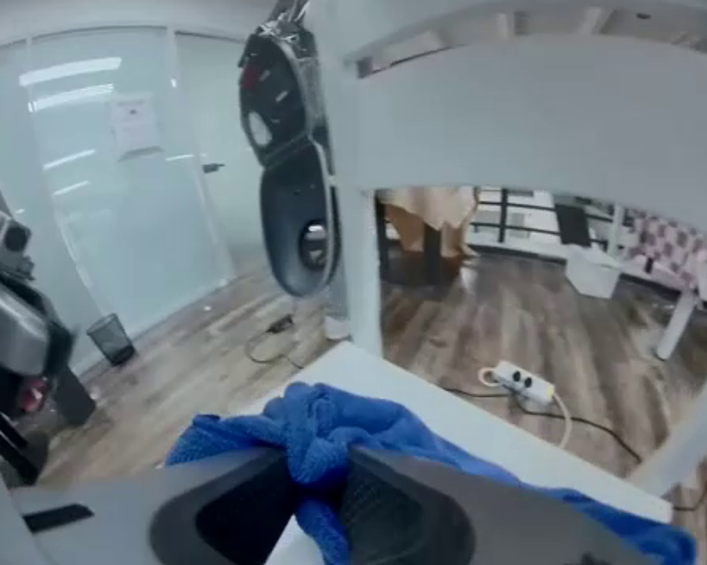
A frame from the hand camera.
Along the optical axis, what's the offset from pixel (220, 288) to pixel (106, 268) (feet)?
-2.5
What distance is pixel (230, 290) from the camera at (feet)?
6.0
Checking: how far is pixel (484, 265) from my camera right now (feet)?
5.5
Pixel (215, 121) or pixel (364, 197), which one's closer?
pixel (364, 197)
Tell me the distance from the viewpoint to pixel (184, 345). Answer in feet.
3.7
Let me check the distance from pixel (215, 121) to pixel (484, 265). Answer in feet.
8.1
